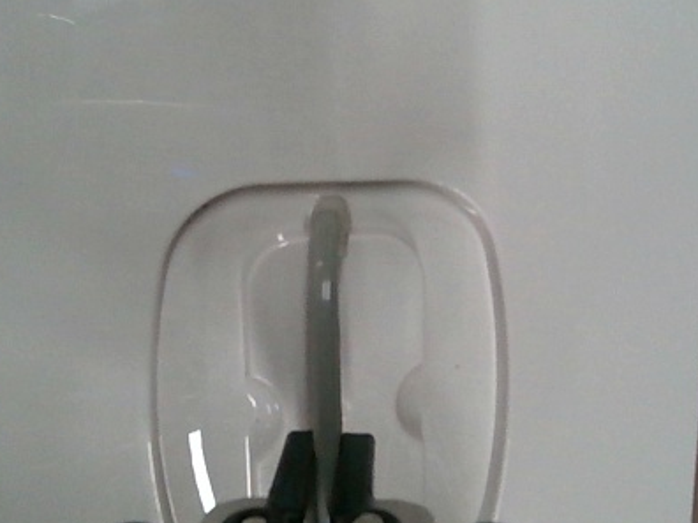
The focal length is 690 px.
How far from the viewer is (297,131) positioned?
0.209 m

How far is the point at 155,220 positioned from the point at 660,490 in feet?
0.633

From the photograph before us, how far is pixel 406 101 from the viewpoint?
0.700 feet

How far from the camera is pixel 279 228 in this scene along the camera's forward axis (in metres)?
0.211

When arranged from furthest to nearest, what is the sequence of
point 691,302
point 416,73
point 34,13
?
point 691,302, point 416,73, point 34,13

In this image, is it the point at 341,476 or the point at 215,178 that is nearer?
the point at 341,476

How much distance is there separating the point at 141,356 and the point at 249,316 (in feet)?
0.117

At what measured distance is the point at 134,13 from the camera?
19.4cm

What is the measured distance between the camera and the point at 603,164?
22.4cm

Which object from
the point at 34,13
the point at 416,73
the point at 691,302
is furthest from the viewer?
the point at 691,302

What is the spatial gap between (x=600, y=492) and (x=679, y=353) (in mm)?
56

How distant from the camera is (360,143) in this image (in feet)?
0.700

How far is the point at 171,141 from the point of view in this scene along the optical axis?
203 millimetres

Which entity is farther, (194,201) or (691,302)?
(691,302)

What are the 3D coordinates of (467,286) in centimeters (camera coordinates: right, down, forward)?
(4.0, 0.8, 22.8)

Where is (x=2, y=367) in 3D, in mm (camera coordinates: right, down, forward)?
(-102, 31, 205)

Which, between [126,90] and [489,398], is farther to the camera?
[489,398]

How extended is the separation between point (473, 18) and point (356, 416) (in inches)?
5.17

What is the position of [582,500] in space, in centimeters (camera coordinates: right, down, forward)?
(8.1, 8.3, 23.4)

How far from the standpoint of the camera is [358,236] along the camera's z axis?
0.218 meters

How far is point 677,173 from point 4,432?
229 mm

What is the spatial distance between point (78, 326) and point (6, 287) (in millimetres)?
23

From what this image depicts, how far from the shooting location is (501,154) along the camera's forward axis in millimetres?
222
